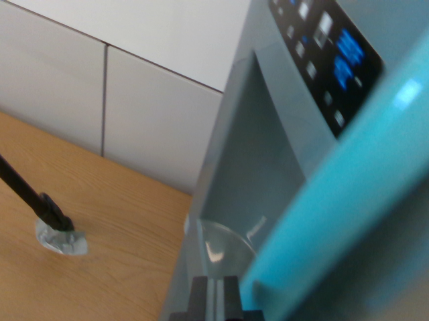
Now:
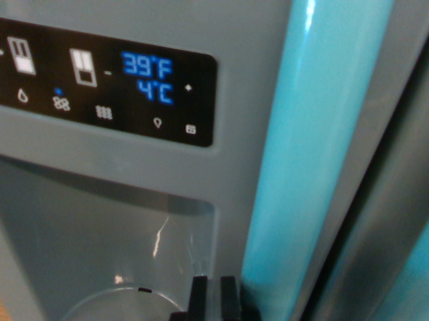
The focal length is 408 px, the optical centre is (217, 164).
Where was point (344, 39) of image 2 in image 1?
out of view
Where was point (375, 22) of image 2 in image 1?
out of view
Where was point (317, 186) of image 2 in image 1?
out of view
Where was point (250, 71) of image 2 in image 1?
out of view
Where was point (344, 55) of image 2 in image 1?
out of view
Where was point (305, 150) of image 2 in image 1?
out of view
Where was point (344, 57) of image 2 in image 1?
out of view
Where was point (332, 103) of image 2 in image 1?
out of view
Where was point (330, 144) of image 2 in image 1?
out of view
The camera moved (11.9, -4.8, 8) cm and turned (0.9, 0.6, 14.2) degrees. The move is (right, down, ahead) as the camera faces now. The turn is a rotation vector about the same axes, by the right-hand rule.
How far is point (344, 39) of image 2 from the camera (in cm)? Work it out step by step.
In image 1: out of view, so can't triangulate
Depth by eye ≈ 10.0 cm
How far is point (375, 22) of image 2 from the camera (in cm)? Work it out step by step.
In image 1: out of view, so can't triangulate
Depth by eye ≈ 9.9 cm
